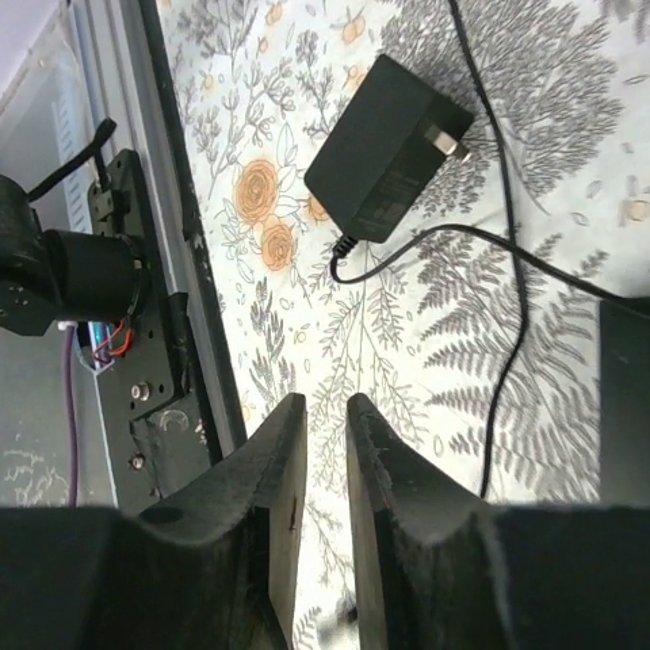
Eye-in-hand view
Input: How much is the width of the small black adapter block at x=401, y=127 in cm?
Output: 5.0
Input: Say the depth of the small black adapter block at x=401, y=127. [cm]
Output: 25.0
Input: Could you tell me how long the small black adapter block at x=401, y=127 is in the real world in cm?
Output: 7.0
